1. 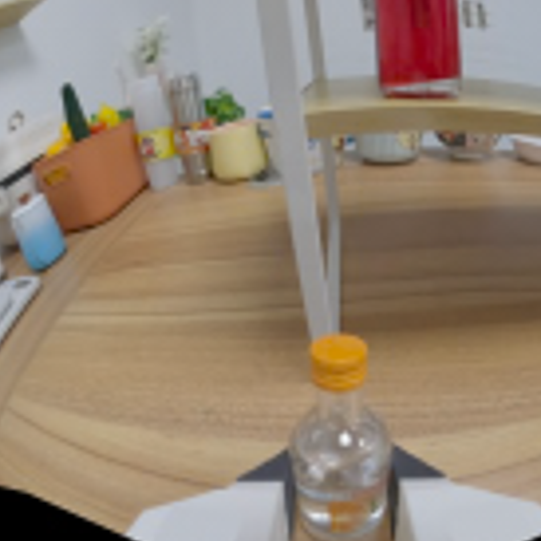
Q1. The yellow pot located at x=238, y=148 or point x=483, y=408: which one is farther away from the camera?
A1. yellow pot located at x=238, y=148

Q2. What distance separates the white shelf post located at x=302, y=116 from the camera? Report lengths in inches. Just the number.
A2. 4.7

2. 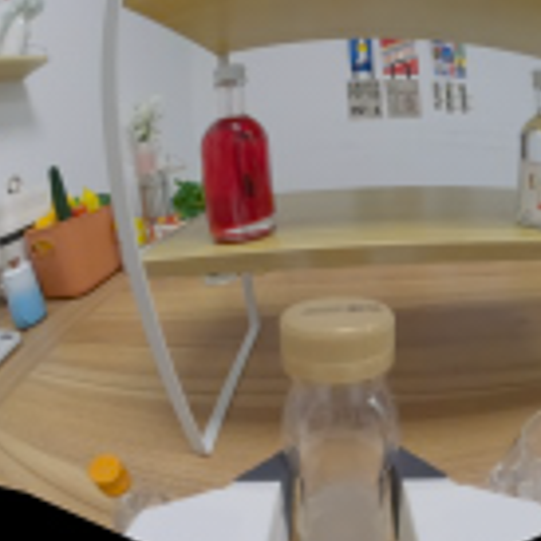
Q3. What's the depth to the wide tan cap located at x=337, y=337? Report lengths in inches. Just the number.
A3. 3.4

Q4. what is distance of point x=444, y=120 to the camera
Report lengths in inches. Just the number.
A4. 65.2

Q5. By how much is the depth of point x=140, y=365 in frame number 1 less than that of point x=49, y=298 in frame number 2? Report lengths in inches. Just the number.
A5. 14.7

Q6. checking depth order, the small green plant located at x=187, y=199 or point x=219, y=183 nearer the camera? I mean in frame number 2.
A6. point x=219, y=183

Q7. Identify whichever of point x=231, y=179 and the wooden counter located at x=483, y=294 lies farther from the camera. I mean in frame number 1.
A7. point x=231, y=179

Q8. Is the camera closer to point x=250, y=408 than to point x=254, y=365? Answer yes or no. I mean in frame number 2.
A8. Yes.

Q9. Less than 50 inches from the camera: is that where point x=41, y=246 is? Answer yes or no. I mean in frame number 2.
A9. Yes.

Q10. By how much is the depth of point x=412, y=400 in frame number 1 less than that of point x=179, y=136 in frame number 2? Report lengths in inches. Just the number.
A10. 64.4

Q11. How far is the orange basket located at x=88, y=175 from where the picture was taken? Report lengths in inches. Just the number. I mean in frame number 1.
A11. 19.6

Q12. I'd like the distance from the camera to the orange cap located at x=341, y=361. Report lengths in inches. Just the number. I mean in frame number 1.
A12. 3.5

